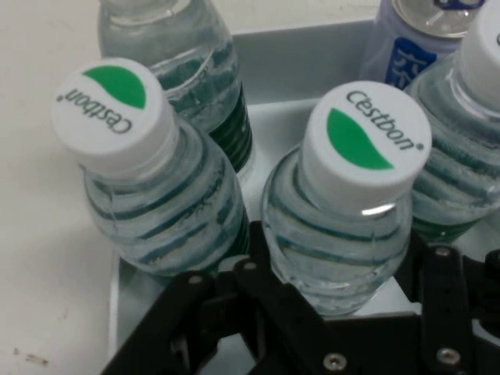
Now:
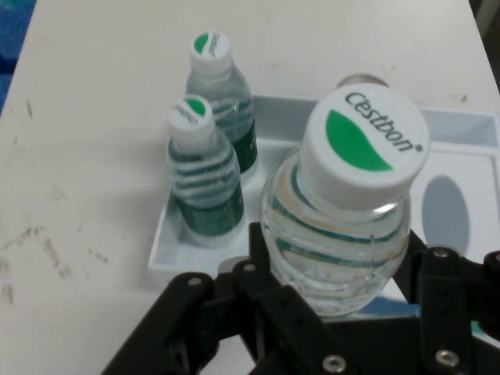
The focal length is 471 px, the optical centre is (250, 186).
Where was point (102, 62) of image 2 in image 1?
out of view
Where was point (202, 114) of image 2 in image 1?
[140, 104]
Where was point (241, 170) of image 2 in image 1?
[236, 168]
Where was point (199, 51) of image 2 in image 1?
out of view
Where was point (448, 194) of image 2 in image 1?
out of view
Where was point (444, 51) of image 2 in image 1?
out of view
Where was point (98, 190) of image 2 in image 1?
[7, 243]
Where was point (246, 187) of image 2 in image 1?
[245, 188]
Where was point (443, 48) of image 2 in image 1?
out of view
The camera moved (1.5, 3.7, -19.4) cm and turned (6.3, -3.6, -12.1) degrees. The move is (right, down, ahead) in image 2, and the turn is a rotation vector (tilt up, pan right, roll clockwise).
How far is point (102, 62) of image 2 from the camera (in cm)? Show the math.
Same point in image 1: out of view, so can't triangulate
Depth: about 61.3 cm
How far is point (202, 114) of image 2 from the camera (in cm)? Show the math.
Same point in image 1: (140, 104)
Lens distortion: small
Without the rotation = (140, 104) rotated by (-6.3, 3.6, 12.1) degrees = (186, 139)
Parallax in y = 139 - 114 = 25 px
Pixels from centre = 139 - 186 = -47 px
Depth = (focal length * move down - pixels from centre * move ahead) / parallax = (471 * 3.7 - (-47) * (-19.4)) / 25 = (1742.7 - 911.8) / 25 = 830.9 / 25 = 33.2 cm
